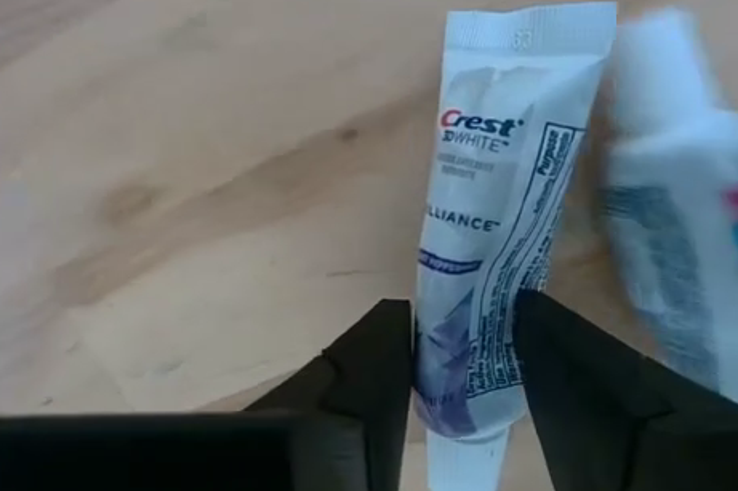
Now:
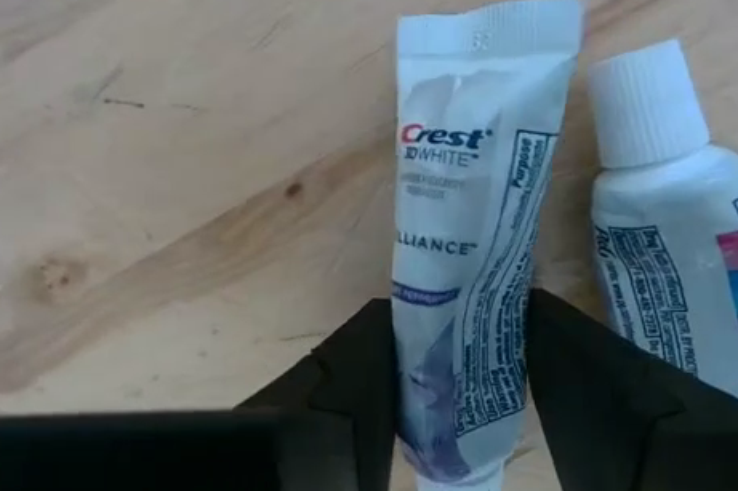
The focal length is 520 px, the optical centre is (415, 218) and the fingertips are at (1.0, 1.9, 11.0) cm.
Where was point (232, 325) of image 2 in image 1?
[287, 258]
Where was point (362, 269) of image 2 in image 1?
[404, 210]
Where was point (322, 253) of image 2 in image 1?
[370, 195]
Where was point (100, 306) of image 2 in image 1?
[166, 231]
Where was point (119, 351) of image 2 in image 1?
[181, 273]
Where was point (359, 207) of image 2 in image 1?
[408, 153]
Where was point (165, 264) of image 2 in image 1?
[227, 197]
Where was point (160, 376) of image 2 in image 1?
[220, 300]
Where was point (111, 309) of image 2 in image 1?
[176, 235]
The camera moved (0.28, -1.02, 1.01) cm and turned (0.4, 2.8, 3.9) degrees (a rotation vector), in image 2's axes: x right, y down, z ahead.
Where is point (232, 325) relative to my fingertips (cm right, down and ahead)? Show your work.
Same point in image 1: (287, 258)
Lens distortion: small
Without the rotation = (287, 258) rotated by (-0.4, -2.8, -3.9) degrees = (263, 272)
Disparity in y = 272 − 325 = -53 px
Pixels from centre = 272 − 218 = 54 px
Depth = (focal length × move down − pixels from centre × move ahead) / disparity = (520 × (-1.02) − 54 × 1.01) / (-53) = (-530.4 − 54.54) / (-53) = -584.94 / (-53) = 11.0 cm
Right of the camera = (x − centre x) × depth / focal length = (232 − 415) × 11.0 / 520 = -3.9 cm
Down from the camera = (y − centre y) × depth / focal length = (325 − 218) × 11.0 / 520 = 2.3 cm
From the fingertips = (right, down, depth) − fingertips = (-3.9, 2.3, 11.0) − (1.0, 1.9, 11.0) = (-4.9, 0.4, 0.0) cm
Is that point where the fingertips would close? maybe
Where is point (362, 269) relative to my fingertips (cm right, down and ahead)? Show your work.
Same point in image 1: (404, 210)
Lens distortion: small
Without the rotation = (404, 210) rotated by (-0.4, -2.8, -3.9) degrees = (378, 215)
Disparity in y = 215 − 269 = -54 px
Pixels from centre = 215 − 218 = -3 px
Depth = (focal length × move down − pixels from centre × move ahead) / disparity = (520 × (-1.02) − (-3) × 1.01) / (-54) = (-530.4 − (-3.03)) / (-54) = -527.37 / (-54) = 9.8 cm
Right of the camera = (x − centre x) × depth / focal length = (362 − 415) × 9.8 / 520 = -1.0 cm
Down from the camera = (y − centre y) × depth / focal length = (269 − 218) × 9.8 / 520 = 1.0 cm
From the fingertips = (right, down, depth) − fingertips = (-1.0, 1.0, 9.8) − (1.0, 1.9, 11.0) = (-2.0, -0.9, -1.2) cm
Is that point where the fingertips would close? maybe
